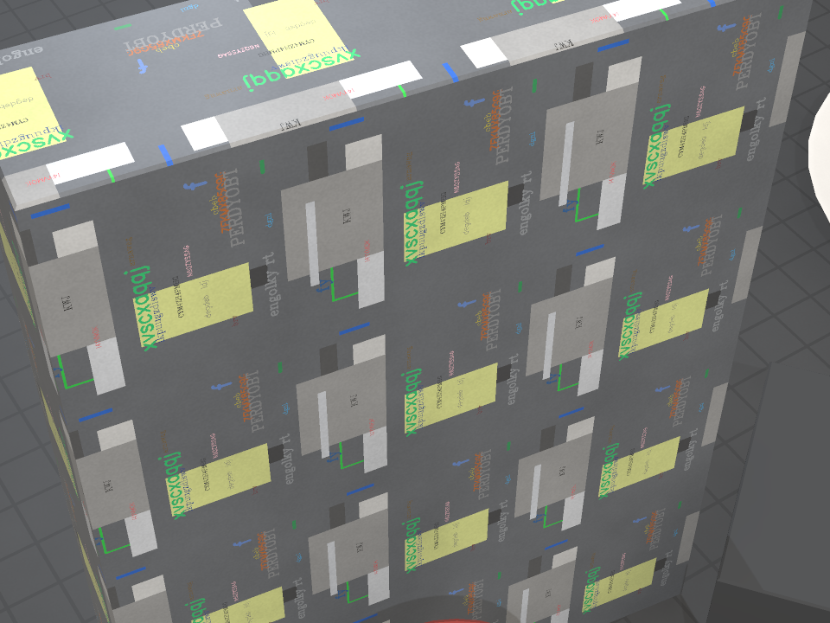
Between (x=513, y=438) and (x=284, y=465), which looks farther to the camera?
(x=513, y=438)

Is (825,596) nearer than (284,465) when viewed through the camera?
No

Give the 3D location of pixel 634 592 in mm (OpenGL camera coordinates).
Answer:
(81, -103, -602)

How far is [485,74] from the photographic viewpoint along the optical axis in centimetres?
38.6

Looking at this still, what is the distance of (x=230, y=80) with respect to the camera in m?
0.383

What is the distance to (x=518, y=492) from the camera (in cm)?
52.0

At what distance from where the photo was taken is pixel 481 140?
401 mm

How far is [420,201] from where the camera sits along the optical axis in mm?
407

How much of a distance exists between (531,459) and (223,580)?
0.102m

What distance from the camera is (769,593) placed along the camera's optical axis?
54.7 centimetres

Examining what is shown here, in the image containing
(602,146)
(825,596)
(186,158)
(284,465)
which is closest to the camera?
(186,158)

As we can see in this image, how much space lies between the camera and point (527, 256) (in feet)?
1.444

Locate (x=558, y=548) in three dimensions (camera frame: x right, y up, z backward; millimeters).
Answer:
(49, -81, -556)

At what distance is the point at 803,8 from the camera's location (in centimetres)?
41.9

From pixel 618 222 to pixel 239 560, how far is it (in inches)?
5.85

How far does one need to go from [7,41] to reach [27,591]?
0.342 metres

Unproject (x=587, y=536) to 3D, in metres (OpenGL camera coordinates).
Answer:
(0.059, -0.077, -0.559)

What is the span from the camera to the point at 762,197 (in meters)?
0.468

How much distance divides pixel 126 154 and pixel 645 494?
10.14 inches

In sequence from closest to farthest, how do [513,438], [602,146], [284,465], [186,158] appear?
[186,158]
[602,146]
[284,465]
[513,438]

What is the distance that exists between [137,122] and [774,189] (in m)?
0.464

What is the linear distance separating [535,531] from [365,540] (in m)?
0.068

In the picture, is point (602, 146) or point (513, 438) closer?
point (602, 146)
